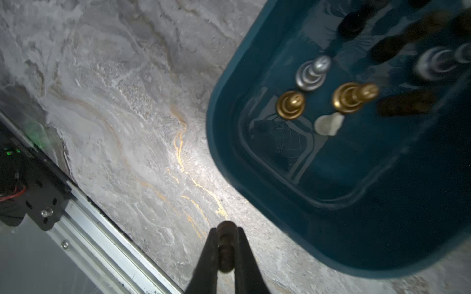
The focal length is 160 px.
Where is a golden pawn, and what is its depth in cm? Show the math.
Location: (352, 94)
Edges: (346, 83), (362, 106)
Span in the image = sqrt((362 - 346)**2 + (106 - 83)**2) = 28 px
Actual span ~ 2.3 cm
Distance from the camera = focal length * actual span / span in the image = 160 * 2.3 / 28 = 13.1 cm
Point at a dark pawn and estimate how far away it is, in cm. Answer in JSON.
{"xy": [414, 102], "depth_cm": 11.3}
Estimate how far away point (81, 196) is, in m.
0.221
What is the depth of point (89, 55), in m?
0.201
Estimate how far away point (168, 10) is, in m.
0.180
